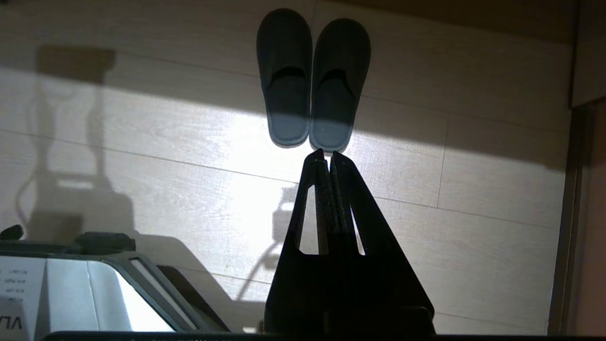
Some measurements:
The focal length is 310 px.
distance from camera to pixel (258, 162)? (in centimetres) Digits only.
Answer:
59.4
If I'm looking through this camera, how far away is pixel (464, 85)? (in centimetres) Digits only.
Answer:
61.7
how far away is pixel (66, 118) from pixel (534, 160)
(in centimetres) Digits only.
Answer:
92.8
Is pixel (203, 267) at less than 110 centimeters from the camera? (yes/no)
Answer:
yes
